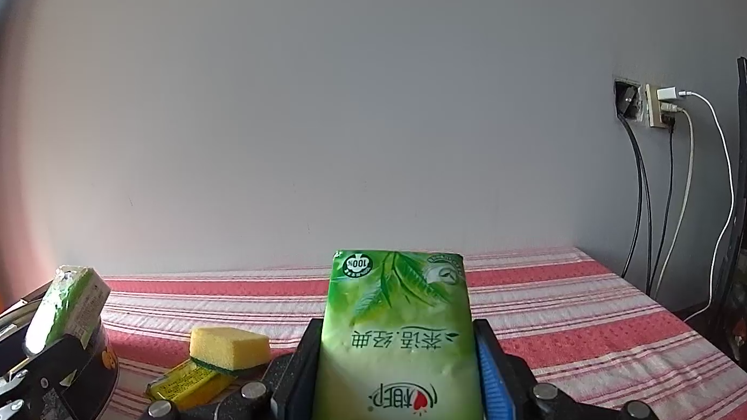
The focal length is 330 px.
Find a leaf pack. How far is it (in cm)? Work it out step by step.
Pixel: (399, 344)
Endpoints: (321, 347), (475, 347)
Span in the image = 475 - 321 = 154 px
Actual span ≈ 5.0 cm
Depth = focal length × actual span / span in the image = 330 × 5.0 / 154 = 10.7 cm
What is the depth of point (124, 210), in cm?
44.3
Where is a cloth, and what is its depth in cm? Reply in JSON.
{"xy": [609, 355], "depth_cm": 25.2}
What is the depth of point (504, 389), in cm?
8.0
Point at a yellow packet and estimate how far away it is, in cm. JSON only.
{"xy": [189, 382], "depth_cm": 21.4}
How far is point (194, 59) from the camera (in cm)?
40.9
